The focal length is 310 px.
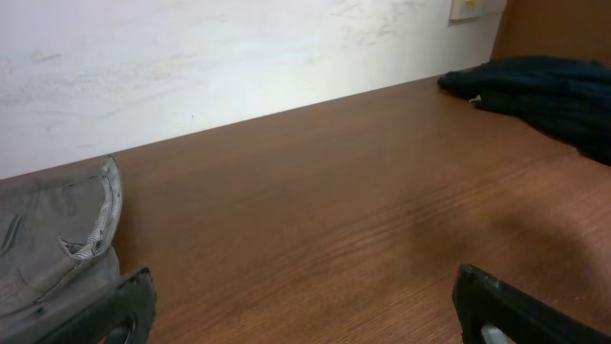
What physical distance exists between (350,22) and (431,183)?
16.53 inches

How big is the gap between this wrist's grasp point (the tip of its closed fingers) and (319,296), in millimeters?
210

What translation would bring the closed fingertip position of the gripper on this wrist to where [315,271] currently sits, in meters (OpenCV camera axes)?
(0.009, 0.066, 0.218)

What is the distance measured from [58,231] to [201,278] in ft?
0.554

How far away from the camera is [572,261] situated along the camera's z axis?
30.9 cm

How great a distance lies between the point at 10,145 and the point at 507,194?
28.81 inches

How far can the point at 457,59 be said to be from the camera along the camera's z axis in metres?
0.886

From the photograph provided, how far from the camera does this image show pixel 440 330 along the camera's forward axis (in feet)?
0.840

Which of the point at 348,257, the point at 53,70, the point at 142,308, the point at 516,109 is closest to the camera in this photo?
the point at 142,308

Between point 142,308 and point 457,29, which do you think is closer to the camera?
point 142,308

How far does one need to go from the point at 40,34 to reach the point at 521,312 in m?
0.608

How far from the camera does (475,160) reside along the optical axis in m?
0.479

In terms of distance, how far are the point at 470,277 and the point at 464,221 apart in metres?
0.312

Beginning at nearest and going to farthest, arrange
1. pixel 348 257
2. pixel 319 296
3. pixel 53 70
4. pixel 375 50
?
1. pixel 319 296
2. pixel 348 257
3. pixel 53 70
4. pixel 375 50

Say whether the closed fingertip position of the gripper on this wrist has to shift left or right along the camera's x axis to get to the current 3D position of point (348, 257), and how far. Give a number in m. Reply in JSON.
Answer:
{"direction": "right", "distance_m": 0.045}

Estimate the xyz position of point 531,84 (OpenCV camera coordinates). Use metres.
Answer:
(0.446, -0.175, 0.611)

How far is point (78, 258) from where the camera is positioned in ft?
0.870

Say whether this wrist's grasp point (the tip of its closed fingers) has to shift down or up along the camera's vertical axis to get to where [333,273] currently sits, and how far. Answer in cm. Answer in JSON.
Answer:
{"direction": "down", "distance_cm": 6.7}

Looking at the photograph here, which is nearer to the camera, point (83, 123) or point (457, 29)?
point (83, 123)

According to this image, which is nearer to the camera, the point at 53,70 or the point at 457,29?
the point at 53,70

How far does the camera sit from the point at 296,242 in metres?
0.350

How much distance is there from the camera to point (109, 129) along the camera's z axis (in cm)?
53.4

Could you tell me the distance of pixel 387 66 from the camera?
0.770m

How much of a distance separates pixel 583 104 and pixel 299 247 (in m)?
0.582

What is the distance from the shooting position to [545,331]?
0.198ft

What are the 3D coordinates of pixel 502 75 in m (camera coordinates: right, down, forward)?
(0.420, -0.207, 0.660)

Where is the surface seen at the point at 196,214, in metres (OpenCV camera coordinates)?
(-0.143, 0.054, 0.400)
